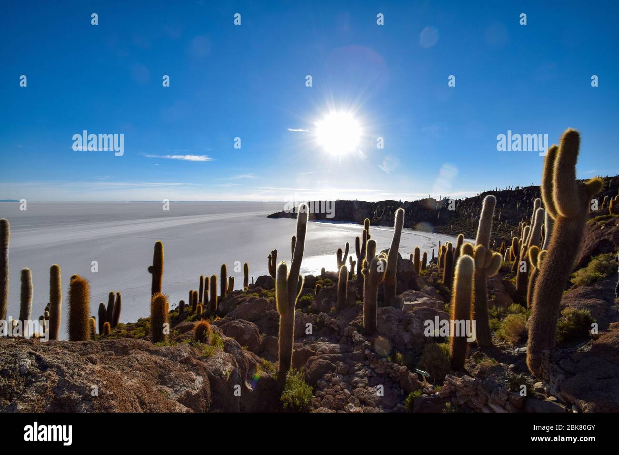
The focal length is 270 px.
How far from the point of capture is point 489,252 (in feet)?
23.5

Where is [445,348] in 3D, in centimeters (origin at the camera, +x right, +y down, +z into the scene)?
(368, 327, 723)

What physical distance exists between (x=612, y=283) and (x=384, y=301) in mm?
7611

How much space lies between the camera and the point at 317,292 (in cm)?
1562

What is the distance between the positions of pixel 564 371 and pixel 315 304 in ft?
34.4

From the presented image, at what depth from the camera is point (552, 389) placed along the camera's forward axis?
4641 millimetres

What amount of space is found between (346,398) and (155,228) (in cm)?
6241

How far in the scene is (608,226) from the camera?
14406 millimetres

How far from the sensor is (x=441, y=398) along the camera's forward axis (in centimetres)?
552

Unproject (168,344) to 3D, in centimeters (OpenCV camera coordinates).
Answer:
(-313, 260, 595)

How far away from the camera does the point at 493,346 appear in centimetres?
681

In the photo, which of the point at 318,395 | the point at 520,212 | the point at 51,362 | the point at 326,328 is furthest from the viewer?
the point at 520,212

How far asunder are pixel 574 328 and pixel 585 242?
1276 cm

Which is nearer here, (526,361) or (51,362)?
(51,362)

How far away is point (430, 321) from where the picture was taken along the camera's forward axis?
8539 mm

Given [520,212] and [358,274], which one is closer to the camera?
[358,274]

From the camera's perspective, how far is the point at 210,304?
16.8m

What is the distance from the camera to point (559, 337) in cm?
571

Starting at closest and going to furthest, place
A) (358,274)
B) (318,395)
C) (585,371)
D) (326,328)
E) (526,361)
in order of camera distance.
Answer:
(585,371) → (526,361) → (318,395) → (326,328) → (358,274)

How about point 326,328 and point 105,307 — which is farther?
point 105,307

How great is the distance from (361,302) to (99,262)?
29.2 meters

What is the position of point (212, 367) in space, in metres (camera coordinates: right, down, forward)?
(-1.94, 2.79, 5.35)

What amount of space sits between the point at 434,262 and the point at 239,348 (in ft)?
83.0
